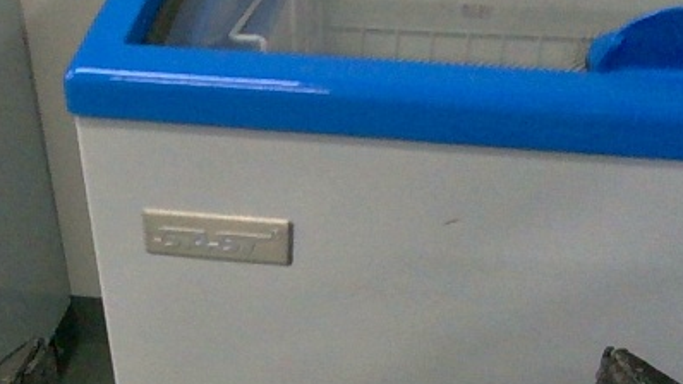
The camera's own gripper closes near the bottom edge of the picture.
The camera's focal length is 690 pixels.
The side of the gripper that the fridge located at (x=445, y=120) is on is the right.
The depth of the fridge located at (x=445, y=120) is 263 millimeters.
